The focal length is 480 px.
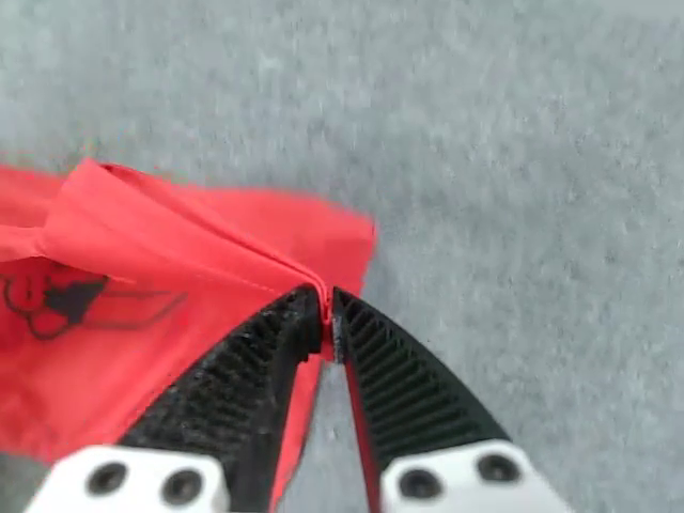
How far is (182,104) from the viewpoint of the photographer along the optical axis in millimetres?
317

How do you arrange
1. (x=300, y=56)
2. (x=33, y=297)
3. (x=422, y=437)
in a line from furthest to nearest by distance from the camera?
(x=300, y=56) → (x=33, y=297) → (x=422, y=437)

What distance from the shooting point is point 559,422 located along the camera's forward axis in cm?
32.5

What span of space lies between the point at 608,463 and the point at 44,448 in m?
0.351

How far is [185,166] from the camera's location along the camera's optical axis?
1.022 ft

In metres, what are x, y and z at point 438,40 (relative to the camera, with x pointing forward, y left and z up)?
(0.348, -0.073, 0.149)

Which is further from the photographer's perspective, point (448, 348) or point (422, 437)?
point (448, 348)

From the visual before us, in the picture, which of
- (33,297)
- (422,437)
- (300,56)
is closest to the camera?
(422,437)

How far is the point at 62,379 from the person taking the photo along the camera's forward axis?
0.913ft

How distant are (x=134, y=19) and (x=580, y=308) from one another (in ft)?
1.185

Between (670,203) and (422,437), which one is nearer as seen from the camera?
(422,437)

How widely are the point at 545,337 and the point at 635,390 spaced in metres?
0.072

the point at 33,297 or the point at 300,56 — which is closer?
the point at 33,297

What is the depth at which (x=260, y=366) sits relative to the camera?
10.4cm

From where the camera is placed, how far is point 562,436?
32.4 cm

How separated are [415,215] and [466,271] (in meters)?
0.052

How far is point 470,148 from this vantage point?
1.132 ft

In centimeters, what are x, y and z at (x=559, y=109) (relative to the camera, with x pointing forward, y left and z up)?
(35.4, -16.2, 10.1)

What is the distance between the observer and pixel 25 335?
27.8 cm

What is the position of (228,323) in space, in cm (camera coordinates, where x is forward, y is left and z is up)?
(28.1, 6.2, -4.3)

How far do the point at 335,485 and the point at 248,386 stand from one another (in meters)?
0.231

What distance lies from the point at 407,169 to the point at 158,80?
6.88 inches

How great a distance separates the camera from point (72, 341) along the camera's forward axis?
0.282 meters
